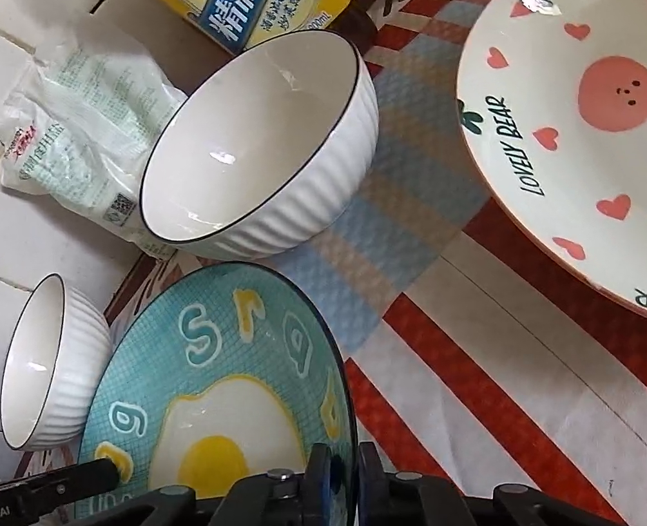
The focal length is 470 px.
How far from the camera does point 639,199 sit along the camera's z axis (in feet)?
0.451

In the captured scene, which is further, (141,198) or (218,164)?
(218,164)

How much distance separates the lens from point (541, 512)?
0.236ft

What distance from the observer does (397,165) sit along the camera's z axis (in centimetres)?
21.8

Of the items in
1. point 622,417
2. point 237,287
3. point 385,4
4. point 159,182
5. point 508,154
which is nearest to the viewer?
point 622,417

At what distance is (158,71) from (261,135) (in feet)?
0.271

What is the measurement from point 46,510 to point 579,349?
22.1cm

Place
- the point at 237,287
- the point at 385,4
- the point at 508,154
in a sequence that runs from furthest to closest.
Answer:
the point at 385,4, the point at 237,287, the point at 508,154

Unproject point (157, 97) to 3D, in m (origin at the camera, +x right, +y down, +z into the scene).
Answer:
(-0.094, -0.098, 0.253)

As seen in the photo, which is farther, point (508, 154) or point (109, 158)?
point (109, 158)

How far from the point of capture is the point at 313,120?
0.220 m

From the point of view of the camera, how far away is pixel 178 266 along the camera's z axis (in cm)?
29.1

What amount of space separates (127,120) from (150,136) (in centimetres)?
1.8

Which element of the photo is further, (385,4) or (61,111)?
(385,4)

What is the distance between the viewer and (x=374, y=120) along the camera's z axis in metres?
0.186

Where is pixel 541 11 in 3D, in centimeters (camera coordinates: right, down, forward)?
(9.2, -11.4, 17.4)

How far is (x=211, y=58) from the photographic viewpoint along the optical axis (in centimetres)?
27.8

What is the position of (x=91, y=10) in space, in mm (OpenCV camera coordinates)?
(-137, -158, 237)

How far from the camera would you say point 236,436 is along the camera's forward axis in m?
0.184

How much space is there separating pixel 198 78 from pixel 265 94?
0.081m

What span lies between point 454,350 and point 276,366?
0.220 ft

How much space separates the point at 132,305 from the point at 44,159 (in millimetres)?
120

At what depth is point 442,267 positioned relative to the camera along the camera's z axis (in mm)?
181
